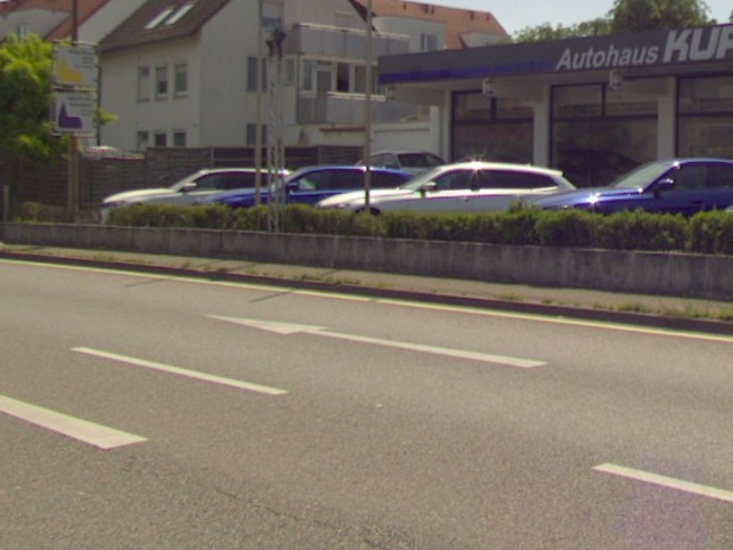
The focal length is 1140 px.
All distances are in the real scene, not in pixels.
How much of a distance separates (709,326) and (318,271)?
7.72 meters

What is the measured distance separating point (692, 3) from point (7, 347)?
1904 inches

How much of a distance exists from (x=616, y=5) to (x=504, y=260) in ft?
153

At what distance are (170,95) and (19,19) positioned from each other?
2326 centimetres

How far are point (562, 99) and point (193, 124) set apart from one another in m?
23.3

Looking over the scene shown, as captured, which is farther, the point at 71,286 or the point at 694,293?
the point at 71,286

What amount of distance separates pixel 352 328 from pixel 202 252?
347 inches

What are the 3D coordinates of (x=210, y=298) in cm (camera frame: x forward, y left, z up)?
(1416, 179, -24)

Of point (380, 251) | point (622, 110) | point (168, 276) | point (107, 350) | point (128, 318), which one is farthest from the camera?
point (622, 110)

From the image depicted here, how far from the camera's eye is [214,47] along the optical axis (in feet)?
160

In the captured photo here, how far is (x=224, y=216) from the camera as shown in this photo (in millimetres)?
19514

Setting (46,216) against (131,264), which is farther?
(46,216)

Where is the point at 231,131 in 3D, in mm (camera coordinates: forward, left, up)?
(49358, 5538, 5890)

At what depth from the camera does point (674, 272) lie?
38.6ft

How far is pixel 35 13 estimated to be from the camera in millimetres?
68161

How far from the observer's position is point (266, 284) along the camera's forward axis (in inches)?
607

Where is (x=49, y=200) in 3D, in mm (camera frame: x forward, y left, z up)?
(28789, 7391, 1809)

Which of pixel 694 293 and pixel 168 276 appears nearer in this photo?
pixel 694 293

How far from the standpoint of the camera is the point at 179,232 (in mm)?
20020

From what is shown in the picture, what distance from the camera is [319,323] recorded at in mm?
11568

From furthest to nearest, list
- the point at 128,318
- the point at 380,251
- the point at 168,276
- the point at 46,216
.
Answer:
1. the point at 46,216
2. the point at 168,276
3. the point at 380,251
4. the point at 128,318

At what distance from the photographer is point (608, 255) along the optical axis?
492 inches

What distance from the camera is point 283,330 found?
1112cm
